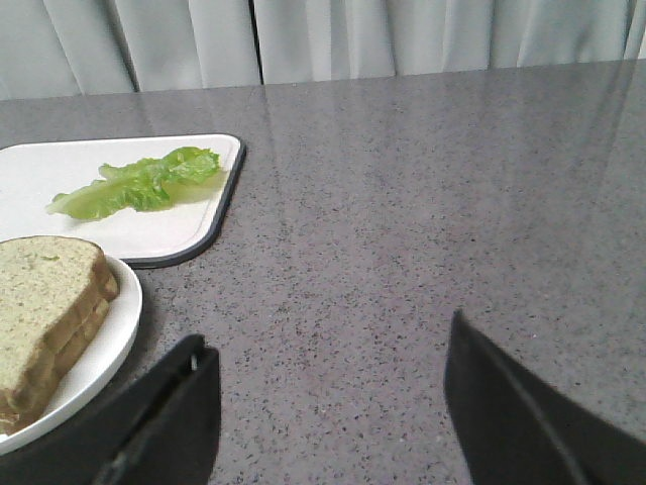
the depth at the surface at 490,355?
Estimated at 95 mm.
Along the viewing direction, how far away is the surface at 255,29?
It's roughly 715 mm from the lens.
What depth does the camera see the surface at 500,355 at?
About 96 mm from the camera.
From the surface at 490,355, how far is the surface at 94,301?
I get 309 mm.
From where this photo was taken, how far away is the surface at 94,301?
About 340 mm from the camera.
